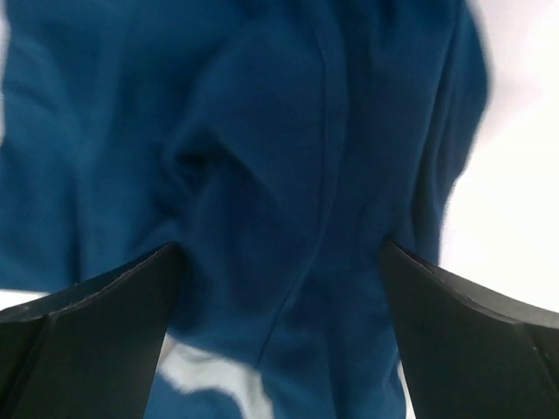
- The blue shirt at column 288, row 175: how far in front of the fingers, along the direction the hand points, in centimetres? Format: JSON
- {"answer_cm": 1.8}
